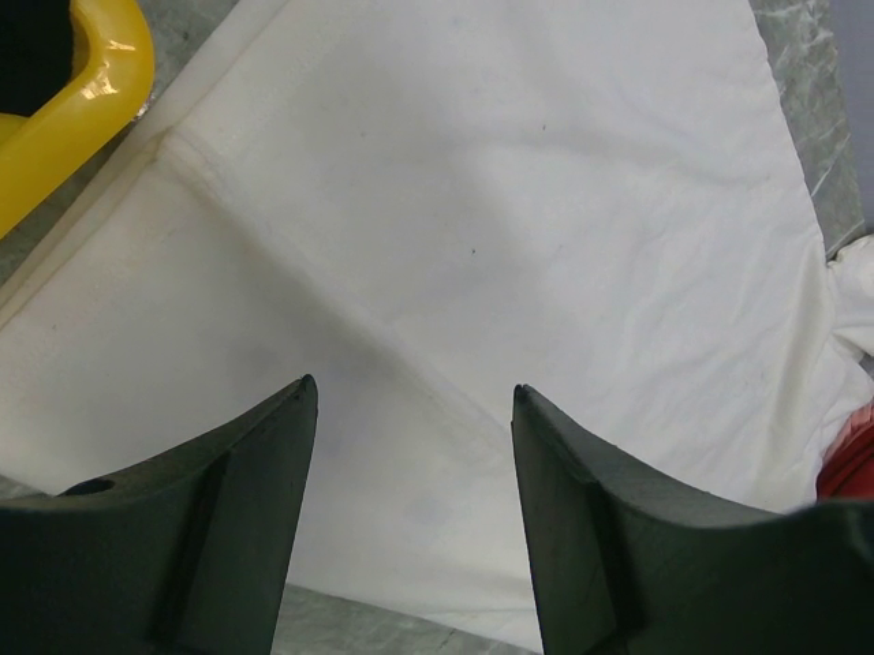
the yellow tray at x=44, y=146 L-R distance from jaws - 7.6 centimetres left
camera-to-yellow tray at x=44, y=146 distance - 11.1 centimetres
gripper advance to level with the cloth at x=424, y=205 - 10.6 centimetres
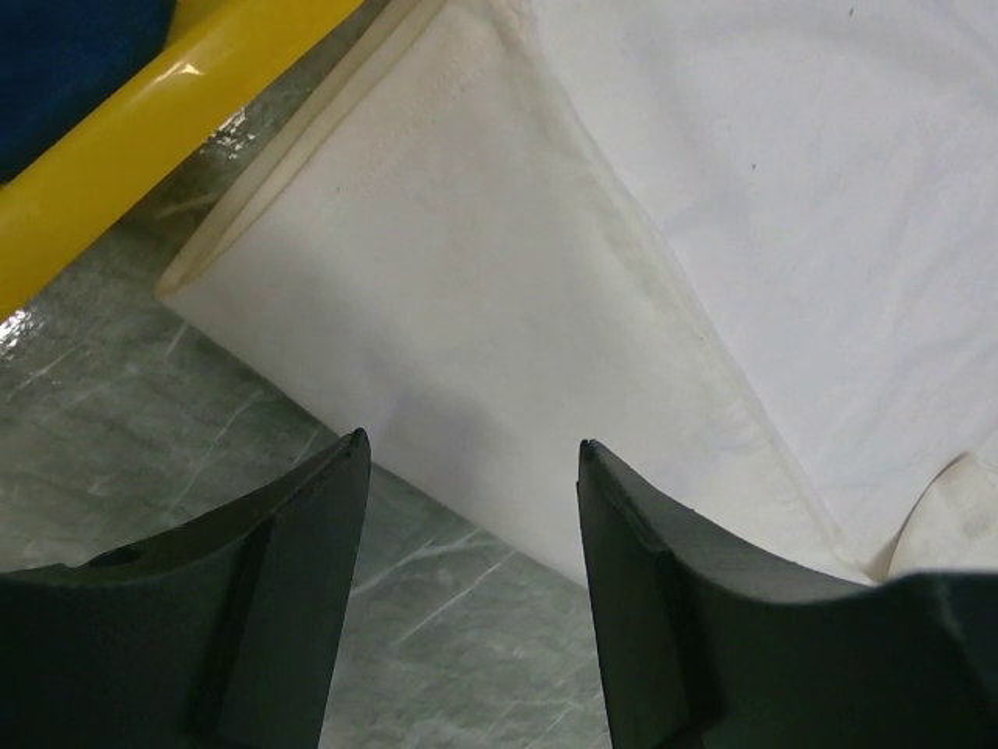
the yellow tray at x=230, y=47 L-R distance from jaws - 3.5 centimetres left
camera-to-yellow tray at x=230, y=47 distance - 9.2 centimetres
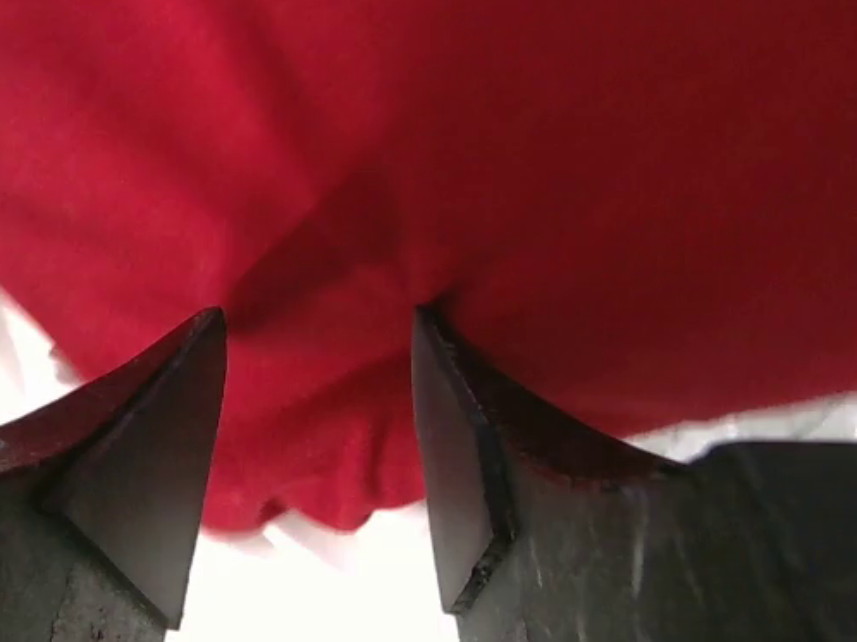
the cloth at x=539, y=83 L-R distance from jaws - 4.0 centimetres right
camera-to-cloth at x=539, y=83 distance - 11.8 centimetres
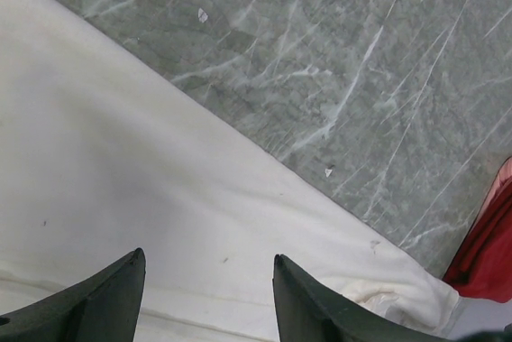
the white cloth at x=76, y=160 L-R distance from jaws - 7.9 centimetres left
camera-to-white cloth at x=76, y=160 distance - 20.2 centimetres
